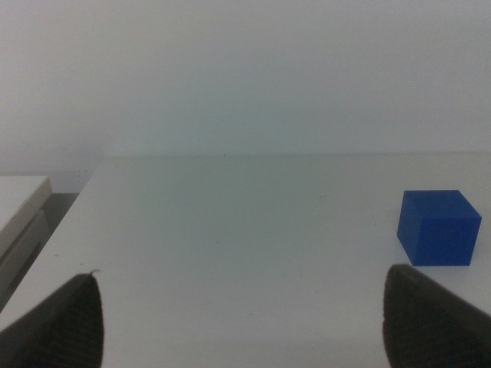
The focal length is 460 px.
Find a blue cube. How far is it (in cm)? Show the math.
Location: (440, 219)
Edges: (398, 227), (479, 227)
Apparent size = 479 - 398 = 81 px
Physical size ~ 6.9 cm
Distance = focal length * physical size / apparent size = 460 * 6.9 / 81 = 39.2 cm
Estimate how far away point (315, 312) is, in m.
0.371
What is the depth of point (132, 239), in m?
0.469
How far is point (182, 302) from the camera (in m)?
0.385
